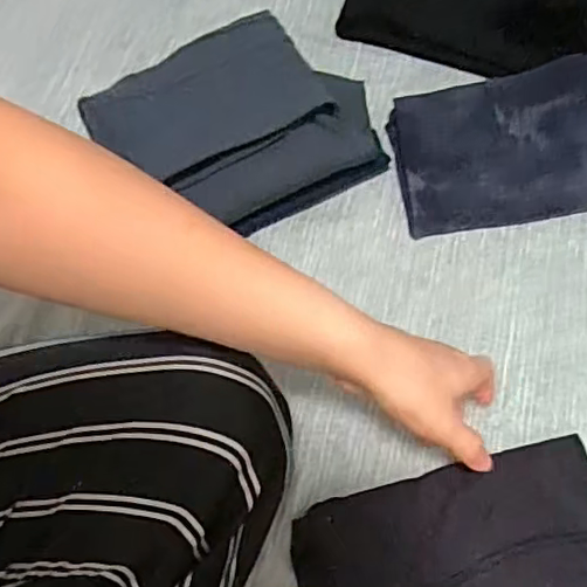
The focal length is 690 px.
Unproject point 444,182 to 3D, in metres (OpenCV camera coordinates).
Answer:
(0.126, -0.090, 0.560)

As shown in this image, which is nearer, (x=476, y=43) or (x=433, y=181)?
(x=433, y=181)

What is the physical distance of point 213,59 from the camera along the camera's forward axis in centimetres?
56.9

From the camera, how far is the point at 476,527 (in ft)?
1.438

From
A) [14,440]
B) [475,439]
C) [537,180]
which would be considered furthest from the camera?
[537,180]

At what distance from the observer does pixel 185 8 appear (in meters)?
0.687

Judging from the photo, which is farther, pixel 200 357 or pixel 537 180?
pixel 537 180

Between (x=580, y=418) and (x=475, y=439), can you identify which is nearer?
(x=475, y=439)

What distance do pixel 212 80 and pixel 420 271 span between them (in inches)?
8.85

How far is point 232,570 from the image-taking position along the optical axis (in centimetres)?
39.8

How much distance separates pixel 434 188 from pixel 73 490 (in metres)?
0.358

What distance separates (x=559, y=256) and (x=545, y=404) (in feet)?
0.411

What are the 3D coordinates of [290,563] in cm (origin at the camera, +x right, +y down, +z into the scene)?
(-0.1, 18.0, 45.3)

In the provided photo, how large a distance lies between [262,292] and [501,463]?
0.770ft

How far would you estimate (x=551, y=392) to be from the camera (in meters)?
0.502

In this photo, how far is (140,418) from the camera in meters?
0.368

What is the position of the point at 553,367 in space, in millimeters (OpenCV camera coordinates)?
(199, 57, 508)

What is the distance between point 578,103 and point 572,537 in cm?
34.1

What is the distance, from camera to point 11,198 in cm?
29.4

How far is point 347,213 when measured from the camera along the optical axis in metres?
0.577

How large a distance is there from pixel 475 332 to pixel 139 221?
0.989ft

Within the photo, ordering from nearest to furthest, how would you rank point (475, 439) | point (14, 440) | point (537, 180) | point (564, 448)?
1. point (14, 440)
2. point (475, 439)
3. point (564, 448)
4. point (537, 180)

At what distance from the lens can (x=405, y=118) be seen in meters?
0.593
